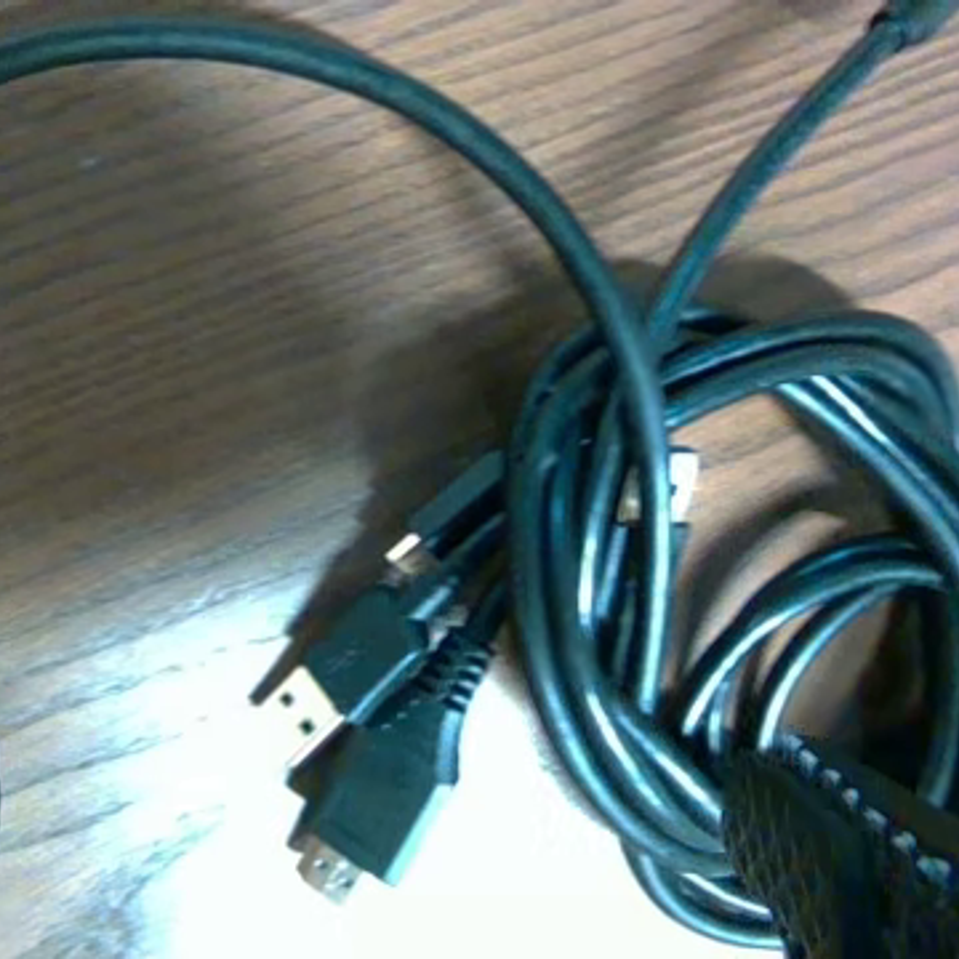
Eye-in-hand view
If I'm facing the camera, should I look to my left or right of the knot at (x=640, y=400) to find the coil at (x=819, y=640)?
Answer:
left
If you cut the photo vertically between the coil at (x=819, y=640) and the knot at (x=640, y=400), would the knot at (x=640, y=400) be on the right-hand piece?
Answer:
no
